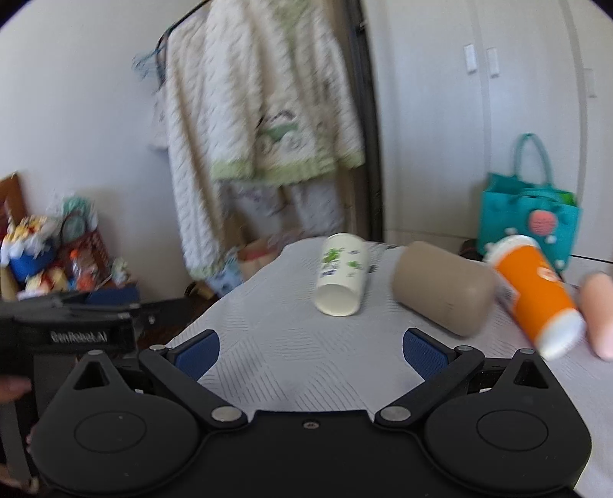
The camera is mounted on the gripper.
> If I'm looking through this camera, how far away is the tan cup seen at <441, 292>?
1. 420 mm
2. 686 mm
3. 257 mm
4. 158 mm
3
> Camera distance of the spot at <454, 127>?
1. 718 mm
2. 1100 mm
1
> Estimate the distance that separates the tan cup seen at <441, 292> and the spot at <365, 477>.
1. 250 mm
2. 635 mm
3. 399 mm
1
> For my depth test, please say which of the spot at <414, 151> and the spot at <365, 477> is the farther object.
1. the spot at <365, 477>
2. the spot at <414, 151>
2
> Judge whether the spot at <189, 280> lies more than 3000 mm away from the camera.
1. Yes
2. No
2
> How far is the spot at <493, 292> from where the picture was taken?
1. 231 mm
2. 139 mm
1
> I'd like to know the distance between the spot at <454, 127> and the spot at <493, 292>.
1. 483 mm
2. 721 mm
2
